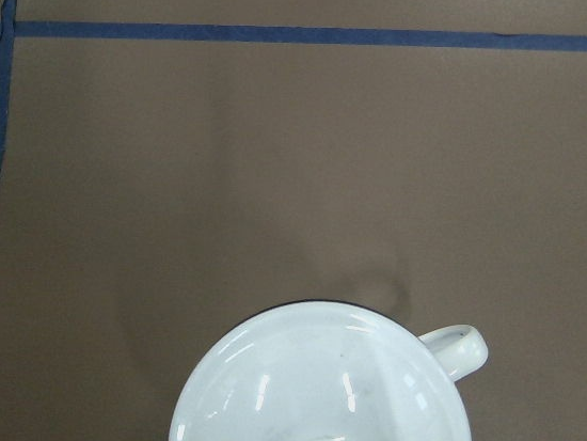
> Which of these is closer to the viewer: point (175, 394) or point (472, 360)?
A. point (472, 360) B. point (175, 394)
A
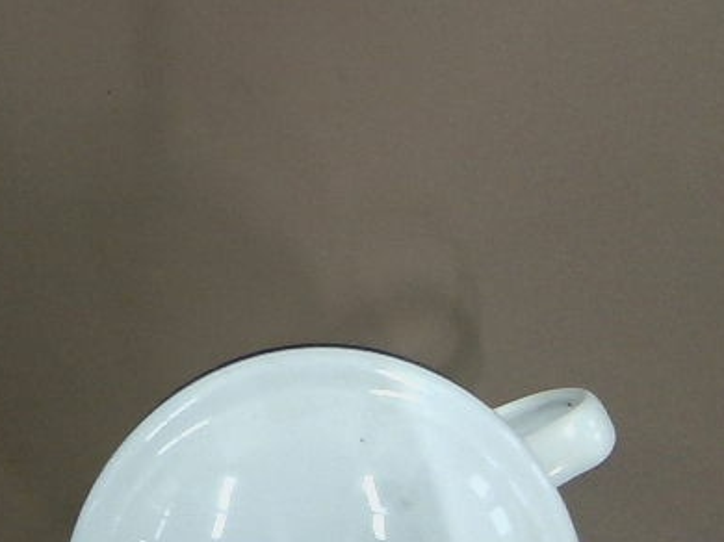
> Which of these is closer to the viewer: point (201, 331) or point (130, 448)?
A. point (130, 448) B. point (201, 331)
A
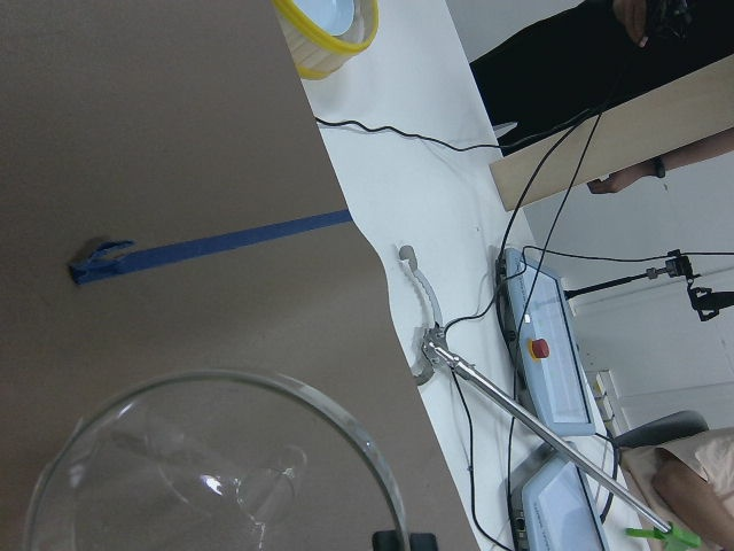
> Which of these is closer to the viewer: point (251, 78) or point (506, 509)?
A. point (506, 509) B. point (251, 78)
B
